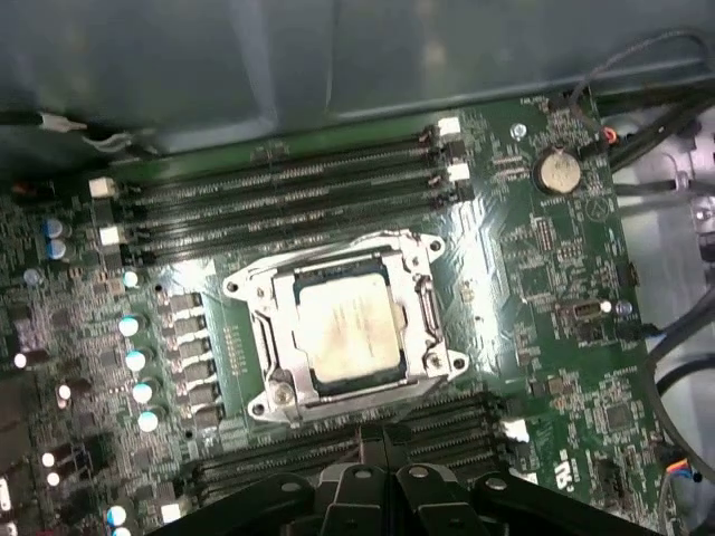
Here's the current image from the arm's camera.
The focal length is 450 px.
Which direction, right or left, would a camera pan that heads away from the coin battery at (555, 171)? Answer: left
Rotating the image by a full turn, which half holds the coin battery at (555, 171), right or left? Answer: right
Which side edge of the image, right or left, would the green board at (537, 279) reach if pushed sideways along the longest route out? Answer: left
